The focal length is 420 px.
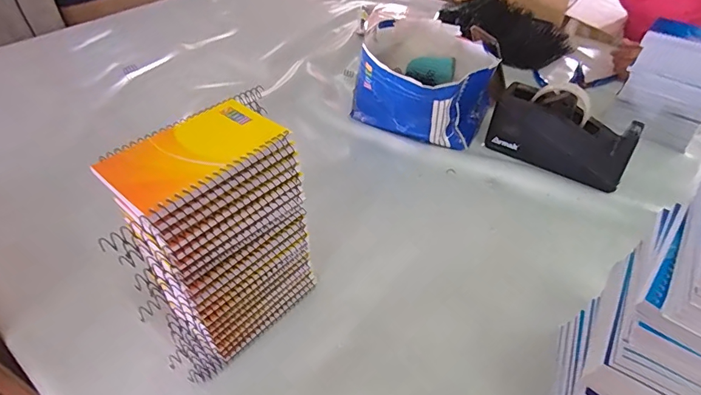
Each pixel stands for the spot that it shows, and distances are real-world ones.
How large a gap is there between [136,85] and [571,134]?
2.530 feet

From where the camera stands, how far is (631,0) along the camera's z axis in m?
0.939

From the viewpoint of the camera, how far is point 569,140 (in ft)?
2.018

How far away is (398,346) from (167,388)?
230mm

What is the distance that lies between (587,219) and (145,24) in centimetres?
102.3

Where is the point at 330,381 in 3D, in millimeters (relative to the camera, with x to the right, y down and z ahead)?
(-20, 186, 420)

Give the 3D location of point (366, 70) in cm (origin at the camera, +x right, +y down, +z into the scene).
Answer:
(2.5, -19.8, 64.8)

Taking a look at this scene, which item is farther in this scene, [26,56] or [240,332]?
[26,56]

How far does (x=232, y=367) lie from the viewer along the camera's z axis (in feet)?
1.357

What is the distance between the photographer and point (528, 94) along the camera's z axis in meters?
0.642

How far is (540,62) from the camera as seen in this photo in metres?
0.862

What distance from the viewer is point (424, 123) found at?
2.068 feet

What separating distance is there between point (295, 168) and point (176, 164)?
3.91 inches

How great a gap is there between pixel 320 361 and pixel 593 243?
14.56 inches

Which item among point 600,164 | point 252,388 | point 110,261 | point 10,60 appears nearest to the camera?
point 252,388

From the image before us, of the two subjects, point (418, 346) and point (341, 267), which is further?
point (341, 267)

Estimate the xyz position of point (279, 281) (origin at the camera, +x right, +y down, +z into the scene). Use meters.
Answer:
(-0.073, 0.086, 0.430)

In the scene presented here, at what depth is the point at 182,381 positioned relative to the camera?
1.304 ft

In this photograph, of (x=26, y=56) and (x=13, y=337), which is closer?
(x=13, y=337)

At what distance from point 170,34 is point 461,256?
0.887 metres

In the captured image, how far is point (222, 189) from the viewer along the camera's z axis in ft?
1.037

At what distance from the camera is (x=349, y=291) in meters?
0.486

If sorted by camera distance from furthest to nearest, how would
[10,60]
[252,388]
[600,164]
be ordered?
[10,60] > [600,164] > [252,388]
